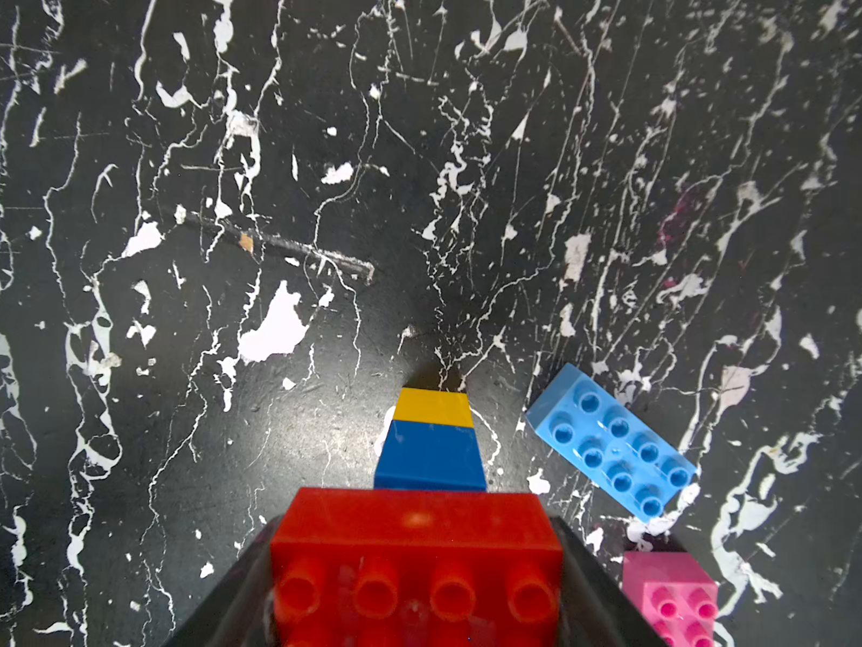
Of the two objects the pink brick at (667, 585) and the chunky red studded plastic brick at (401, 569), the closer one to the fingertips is the chunky red studded plastic brick.
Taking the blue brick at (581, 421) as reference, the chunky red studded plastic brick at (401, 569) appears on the left side in the photo.
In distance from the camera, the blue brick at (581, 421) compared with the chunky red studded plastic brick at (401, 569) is farther.
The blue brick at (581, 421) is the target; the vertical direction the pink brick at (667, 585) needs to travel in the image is up.
